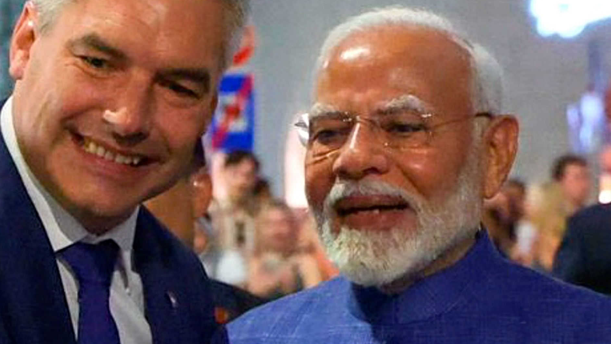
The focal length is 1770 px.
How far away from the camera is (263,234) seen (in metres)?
8.90

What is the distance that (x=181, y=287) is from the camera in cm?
293

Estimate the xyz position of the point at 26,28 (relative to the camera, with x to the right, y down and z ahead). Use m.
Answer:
(-0.43, -0.22, 2.72)

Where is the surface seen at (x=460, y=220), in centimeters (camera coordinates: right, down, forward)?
(27, 8, 309)

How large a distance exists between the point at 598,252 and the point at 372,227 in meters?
1.94

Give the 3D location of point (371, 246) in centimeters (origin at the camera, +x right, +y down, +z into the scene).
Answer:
(11, 13, 304)

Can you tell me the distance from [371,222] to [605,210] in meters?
2.03

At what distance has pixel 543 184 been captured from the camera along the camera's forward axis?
10.4m

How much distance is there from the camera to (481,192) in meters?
3.19

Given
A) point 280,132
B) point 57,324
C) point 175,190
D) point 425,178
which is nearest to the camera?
point 57,324

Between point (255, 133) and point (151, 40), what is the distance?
1986 cm

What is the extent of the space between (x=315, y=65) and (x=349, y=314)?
46 cm

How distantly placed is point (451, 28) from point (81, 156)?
2.75 ft

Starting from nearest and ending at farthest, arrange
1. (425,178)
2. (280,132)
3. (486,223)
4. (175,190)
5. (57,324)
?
(57,324) → (425,178) → (175,190) → (486,223) → (280,132)

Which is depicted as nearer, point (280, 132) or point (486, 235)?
point (486, 235)

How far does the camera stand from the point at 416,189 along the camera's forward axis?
3.06 m

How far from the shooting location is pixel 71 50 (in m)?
2.56

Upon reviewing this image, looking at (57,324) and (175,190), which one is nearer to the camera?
(57,324)

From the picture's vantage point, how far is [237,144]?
11310mm

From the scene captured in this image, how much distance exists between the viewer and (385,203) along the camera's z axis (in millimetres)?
3052

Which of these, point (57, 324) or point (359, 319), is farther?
point (359, 319)

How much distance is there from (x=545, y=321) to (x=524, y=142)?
15.2 metres

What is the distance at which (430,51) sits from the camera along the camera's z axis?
3074 millimetres
